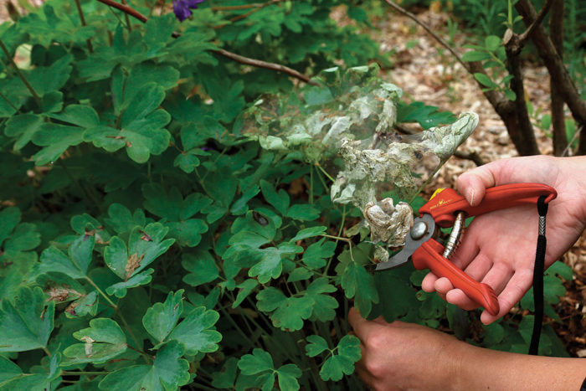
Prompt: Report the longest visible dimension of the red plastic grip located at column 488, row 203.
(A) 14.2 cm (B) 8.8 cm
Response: (A) 14.2 cm

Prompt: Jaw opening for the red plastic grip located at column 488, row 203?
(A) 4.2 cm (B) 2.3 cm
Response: (B) 2.3 cm

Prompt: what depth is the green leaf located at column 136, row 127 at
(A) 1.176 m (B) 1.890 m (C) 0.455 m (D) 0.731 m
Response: (D) 0.731 m

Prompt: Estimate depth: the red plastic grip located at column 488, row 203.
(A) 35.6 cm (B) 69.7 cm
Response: (B) 69.7 cm

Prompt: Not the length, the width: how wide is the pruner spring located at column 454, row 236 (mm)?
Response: 13 mm.

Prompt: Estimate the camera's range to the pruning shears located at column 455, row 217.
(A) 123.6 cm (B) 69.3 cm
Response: (B) 69.3 cm

